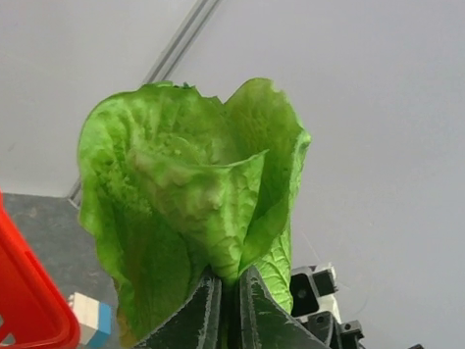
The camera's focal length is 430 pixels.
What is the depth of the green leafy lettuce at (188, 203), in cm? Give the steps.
Real size ≈ 6.6 cm
Opposite edges: (84, 228), (299, 178)
Size in pixels = √((299 - 84)² + (228 - 178)²) = 221 px
Depth = focal length · real size / size in pixels = 430 · 6.6 / 221 = 12.8 cm
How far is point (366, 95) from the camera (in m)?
0.759
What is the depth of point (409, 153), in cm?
73.3
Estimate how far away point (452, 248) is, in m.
0.706
